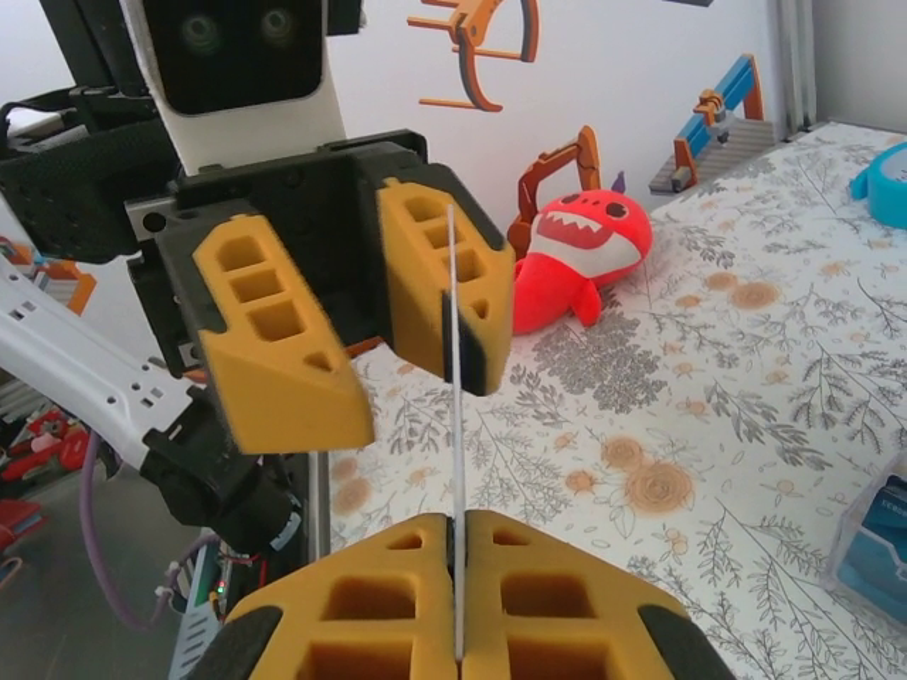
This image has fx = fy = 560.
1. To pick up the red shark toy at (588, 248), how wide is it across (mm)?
About 94 mm
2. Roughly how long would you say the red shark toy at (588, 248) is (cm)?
About 18.0 cm
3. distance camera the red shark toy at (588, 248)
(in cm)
About 55.4 cm
